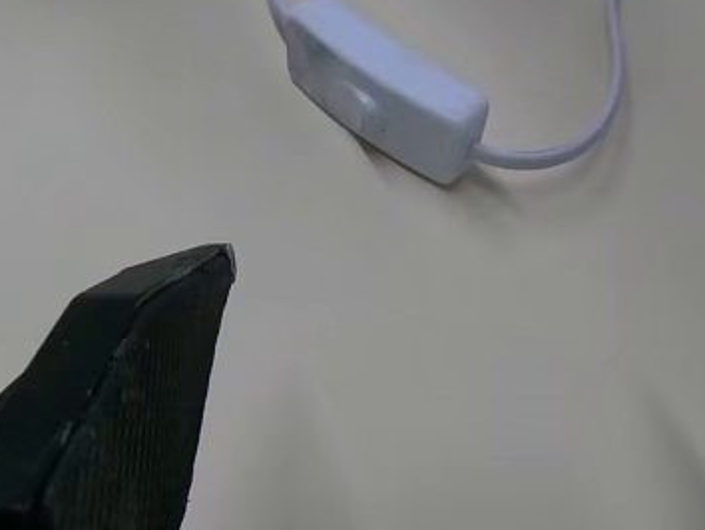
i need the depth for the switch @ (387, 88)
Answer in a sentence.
The camera's distance to the switch @ (387, 88) comes out to 7.4 in.
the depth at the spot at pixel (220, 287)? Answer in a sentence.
The camera's distance to the spot at pixel (220, 287) comes out to 4.0 in.
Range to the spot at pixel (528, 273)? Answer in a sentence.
From where the picture was taken, the spot at pixel (528, 273) is about 7.5 in away.
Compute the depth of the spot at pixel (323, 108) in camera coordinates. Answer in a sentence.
The spot at pixel (323, 108) lies at roughly 8.4 in from the camera.
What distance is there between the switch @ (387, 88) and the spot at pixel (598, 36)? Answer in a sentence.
In the real scene, the switch @ (387, 88) and the spot at pixel (598, 36) are separated by 3.3 in, point to point.
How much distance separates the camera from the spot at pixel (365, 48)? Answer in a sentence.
From the lens, the spot at pixel (365, 48) is about 7.6 in away.
